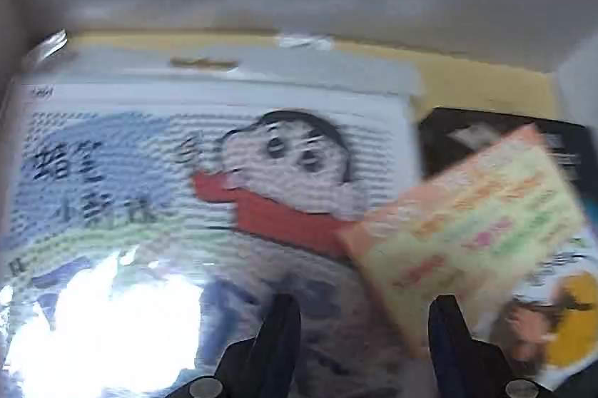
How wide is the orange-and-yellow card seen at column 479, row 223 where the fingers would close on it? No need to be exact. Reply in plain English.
For the orange-and-yellow card seen at column 479, row 223, the width is 6 centimeters.
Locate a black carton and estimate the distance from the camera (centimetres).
column 571, row 152, 20 centimeters
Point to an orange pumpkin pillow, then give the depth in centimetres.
This photo doesn't show any orange pumpkin pillow.
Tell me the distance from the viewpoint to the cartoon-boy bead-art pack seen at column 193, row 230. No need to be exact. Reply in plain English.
From the lens, the cartoon-boy bead-art pack seen at column 193, row 230 is about 13 centimeters away.
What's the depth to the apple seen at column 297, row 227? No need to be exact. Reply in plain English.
No apple in view, so I can't say.
